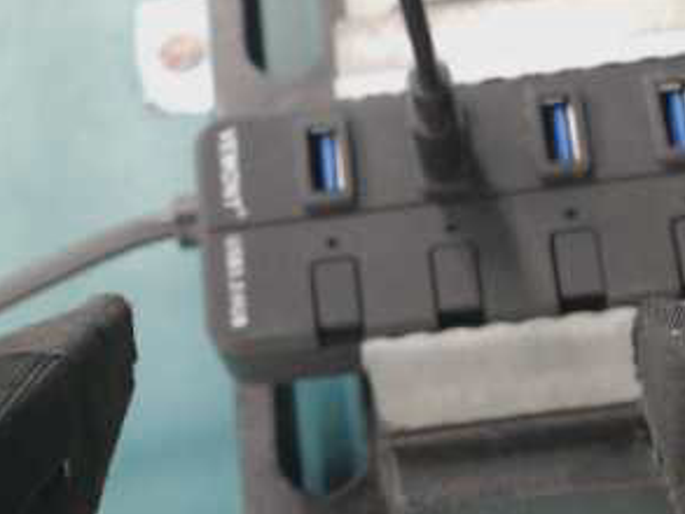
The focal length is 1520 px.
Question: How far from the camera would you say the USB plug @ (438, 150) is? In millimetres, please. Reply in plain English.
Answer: The range from the camera to the USB plug @ (438, 150) is 256mm.

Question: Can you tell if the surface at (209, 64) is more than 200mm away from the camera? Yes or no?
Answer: yes

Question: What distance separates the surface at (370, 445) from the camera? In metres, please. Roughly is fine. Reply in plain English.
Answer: The surface at (370, 445) lies at roughly 0.30m from the camera.

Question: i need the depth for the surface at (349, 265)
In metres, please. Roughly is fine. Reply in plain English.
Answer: The surface at (349, 265) appears at a camera distance of 0.26m.

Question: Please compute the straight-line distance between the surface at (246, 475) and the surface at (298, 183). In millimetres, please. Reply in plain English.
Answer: The direct distance between the surface at (246, 475) and the surface at (298, 183) works out to 66mm.

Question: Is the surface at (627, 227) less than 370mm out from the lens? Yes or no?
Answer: yes

